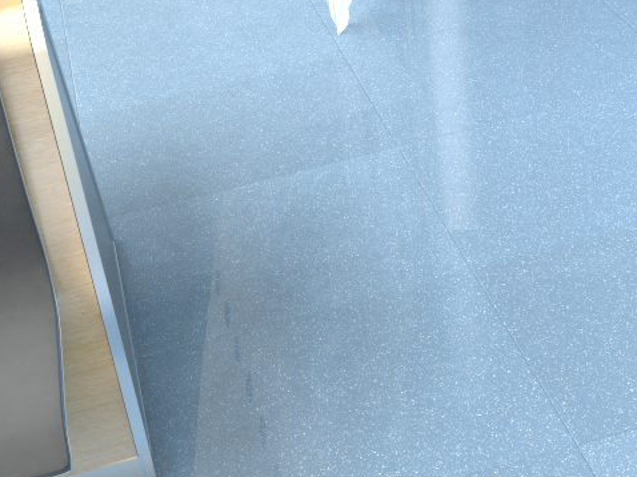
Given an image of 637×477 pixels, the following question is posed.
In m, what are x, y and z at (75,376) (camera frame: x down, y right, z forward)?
(0.23, -0.41, 2.02)

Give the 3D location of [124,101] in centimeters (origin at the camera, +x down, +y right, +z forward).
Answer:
(-37, -52, 315)

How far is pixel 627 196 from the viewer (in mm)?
2571

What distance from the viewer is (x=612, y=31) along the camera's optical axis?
313cm

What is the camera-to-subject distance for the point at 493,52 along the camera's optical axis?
3119mm

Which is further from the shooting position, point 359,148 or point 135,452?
point 359,148

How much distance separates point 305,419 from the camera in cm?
217

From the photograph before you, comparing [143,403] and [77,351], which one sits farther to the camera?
[143,403]

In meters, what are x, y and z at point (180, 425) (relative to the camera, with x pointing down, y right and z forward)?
(0.34, -0.25, 2.20)

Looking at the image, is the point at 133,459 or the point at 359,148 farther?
the point at 359,148

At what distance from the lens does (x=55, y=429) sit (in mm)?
1654

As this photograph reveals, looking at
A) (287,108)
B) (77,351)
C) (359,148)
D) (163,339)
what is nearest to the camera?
(77,351)

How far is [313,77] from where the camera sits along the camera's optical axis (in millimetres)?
3131

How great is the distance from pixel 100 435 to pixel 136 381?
0.66 feet

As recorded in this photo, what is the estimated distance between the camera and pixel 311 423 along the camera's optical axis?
2166 mm

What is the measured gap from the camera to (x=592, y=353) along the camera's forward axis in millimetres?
2220

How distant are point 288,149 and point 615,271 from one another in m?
0.86

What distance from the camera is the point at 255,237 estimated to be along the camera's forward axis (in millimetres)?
2613

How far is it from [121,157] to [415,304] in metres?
0.94

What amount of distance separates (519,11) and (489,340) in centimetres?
132

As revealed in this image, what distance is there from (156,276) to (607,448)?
1008 mm

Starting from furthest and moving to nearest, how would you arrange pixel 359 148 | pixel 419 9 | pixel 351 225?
pixel 419 9, pixel 359 148, pixel 351 225

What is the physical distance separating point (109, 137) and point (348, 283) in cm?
89
